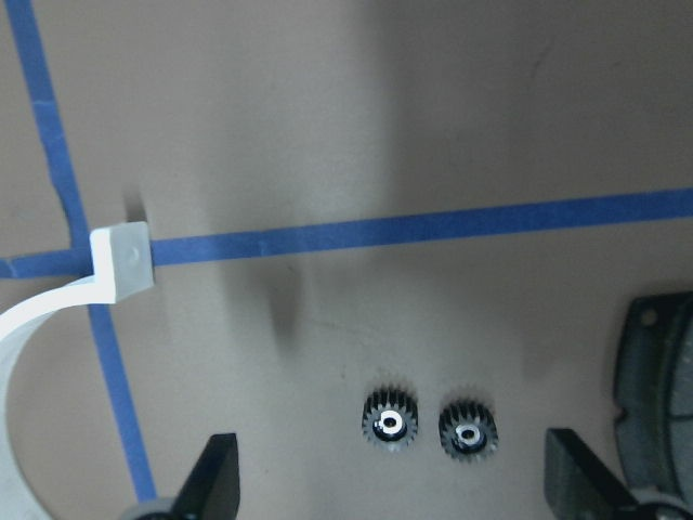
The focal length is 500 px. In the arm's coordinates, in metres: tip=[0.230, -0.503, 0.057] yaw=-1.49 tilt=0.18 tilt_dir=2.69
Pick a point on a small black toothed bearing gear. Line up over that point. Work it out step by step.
Small black toothed bearing gear: at (391, 416)
Spot straight below the gripper: (390, 369)
Error right in the image ~ 0.001 m
Error up in the image ~ -0.018 m
Image right, in the arm's axes = (cos(yaw), sin(yaw)) = (cos(-1.49), sin(-1.49)) = (0.081, -0.997)
Image up, in the arm's axes = (-sin(yaw), cos(yaw)) = (0.997, 0.081)
Move = error right * image right + error up * image up = 0.001 * (0.081, -0.997) + (-0.018) * (0.997, 0.081) = (-0.018, -0.002) m
Target = tip + move = (0.230, -0.503) + (-0.018, -0.002) = (0.212, -0.505) m
Distance to move = sqrt((-0.018)**2 + (-0.002)**2) = 0.018 m
Lined up before the move (within 0.02 m)? 0.018 < 0.02, so yes
